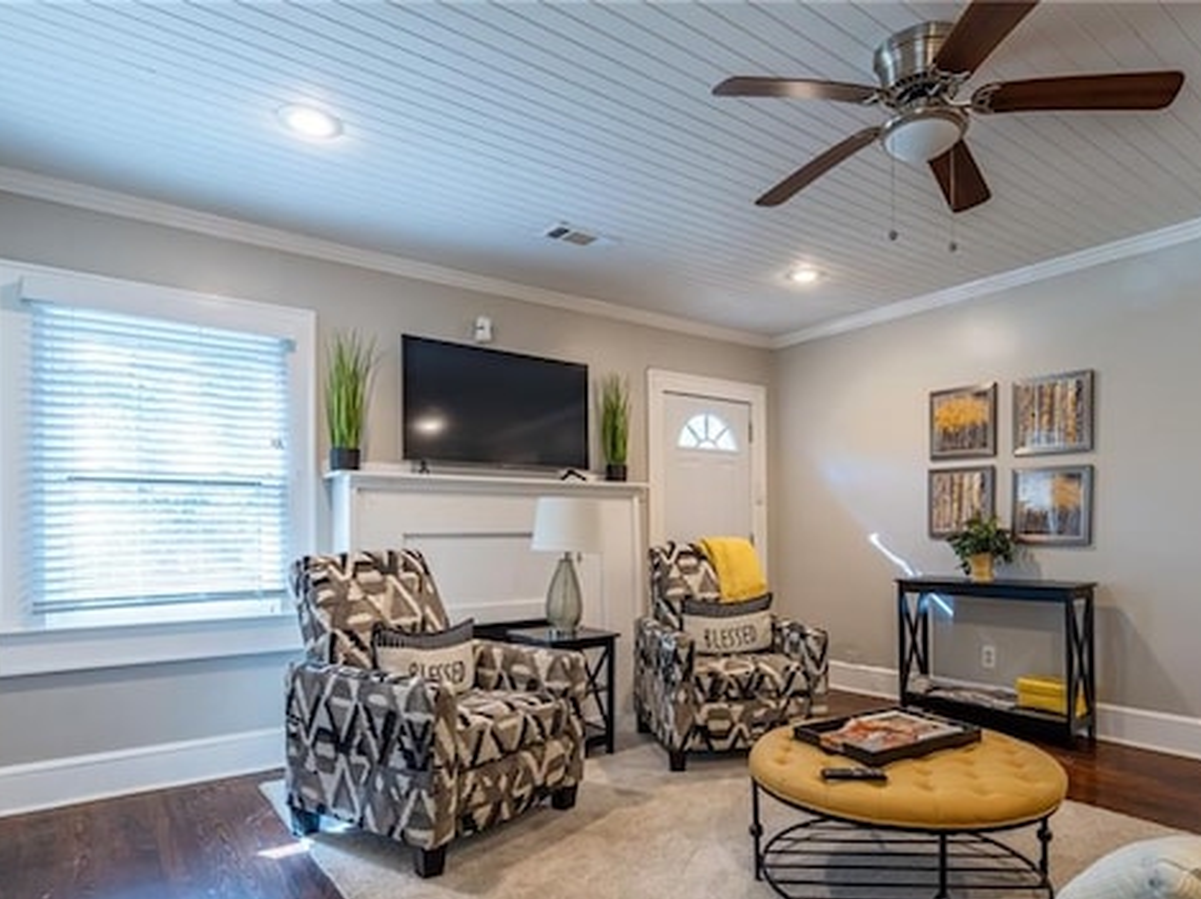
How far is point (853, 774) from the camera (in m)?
2.126
